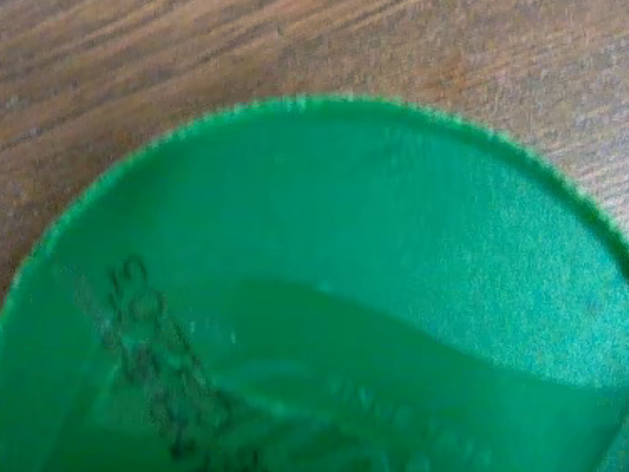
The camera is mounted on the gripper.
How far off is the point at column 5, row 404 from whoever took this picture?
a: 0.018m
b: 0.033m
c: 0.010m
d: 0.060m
d
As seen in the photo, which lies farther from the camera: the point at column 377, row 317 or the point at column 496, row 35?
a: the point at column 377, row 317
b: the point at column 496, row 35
b
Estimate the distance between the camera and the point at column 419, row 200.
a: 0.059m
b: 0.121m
a
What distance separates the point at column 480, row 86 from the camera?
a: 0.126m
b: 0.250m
a
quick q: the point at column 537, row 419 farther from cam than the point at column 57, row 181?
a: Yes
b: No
b
